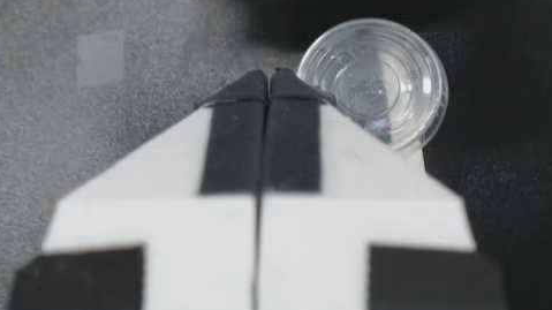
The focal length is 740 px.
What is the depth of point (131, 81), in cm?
27.7
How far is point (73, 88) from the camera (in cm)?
28.0
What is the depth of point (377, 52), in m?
0.25
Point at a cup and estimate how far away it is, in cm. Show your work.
Pixel: (375, 84)
Endpoints: (324, 32), (443, 121)
Size in the image = sqrt((443 - 324)**2 + (121 - 32)**2) = 149 px
Actual size ~ 5.0 cm
Depth = focal length * actual size / size in the image = 740 * 5.0 / 149 = 24.8 cm
